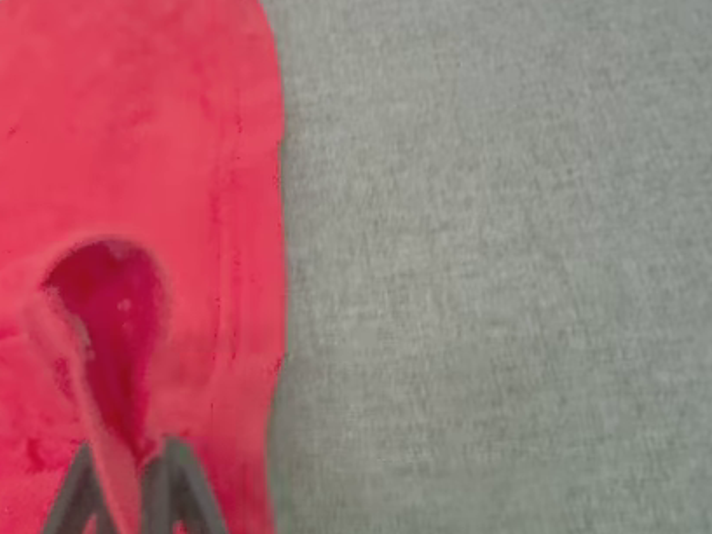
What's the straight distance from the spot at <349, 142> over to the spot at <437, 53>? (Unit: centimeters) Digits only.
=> 4.1
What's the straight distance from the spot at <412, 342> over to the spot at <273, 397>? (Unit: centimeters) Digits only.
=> 3.5
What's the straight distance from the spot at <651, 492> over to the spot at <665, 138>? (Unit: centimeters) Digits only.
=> 9.4
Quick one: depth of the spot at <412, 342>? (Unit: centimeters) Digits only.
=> 21.0
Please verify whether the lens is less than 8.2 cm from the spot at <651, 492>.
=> No.
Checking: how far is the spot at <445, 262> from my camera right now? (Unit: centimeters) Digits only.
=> 22.2
